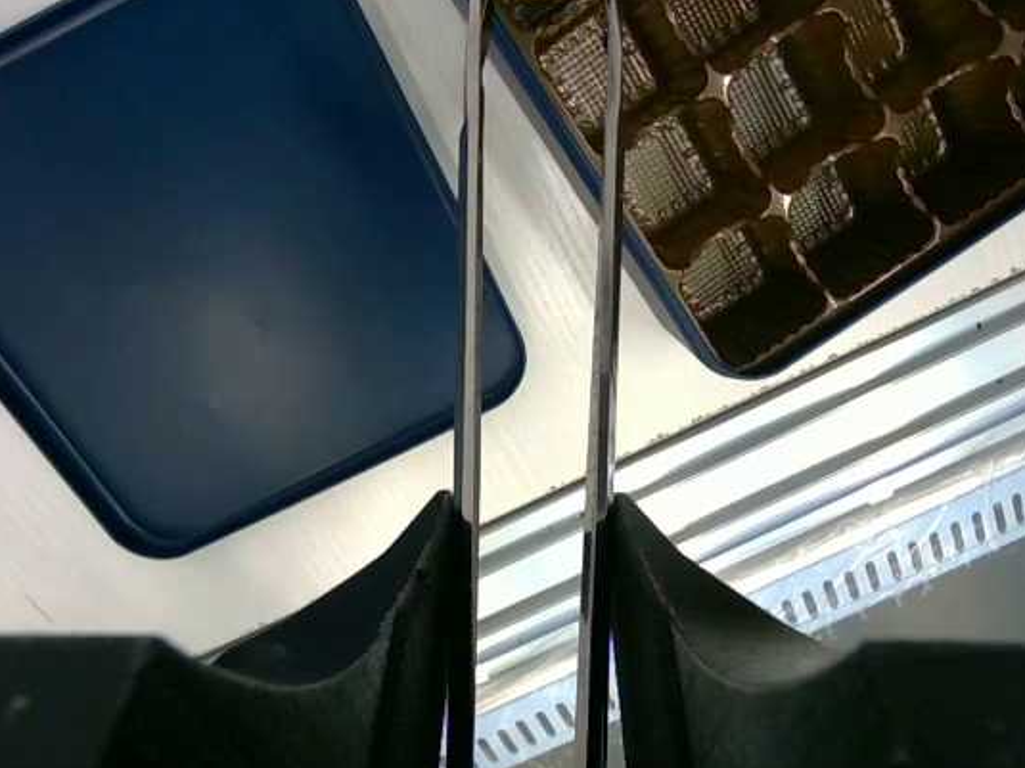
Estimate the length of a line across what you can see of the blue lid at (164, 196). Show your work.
Real span ≈ 19.0 cm
Opposite edges: (70, 1), (308, 492)
Apparent span = sqrt((308 - 70)^2 + (492 - 1)^2) = 546 px
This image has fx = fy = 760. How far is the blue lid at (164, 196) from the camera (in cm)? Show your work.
Depth = focal length * real span / apparent span = 760 * 19.0 / 546 = 26.4 cm
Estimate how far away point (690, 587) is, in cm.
9.8
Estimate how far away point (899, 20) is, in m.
0.266
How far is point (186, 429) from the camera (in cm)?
30.0
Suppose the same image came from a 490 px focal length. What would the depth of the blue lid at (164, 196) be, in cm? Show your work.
Depth = focal length * real span / apparent span = 490 * 19.0 / 546 = 17.1 cm
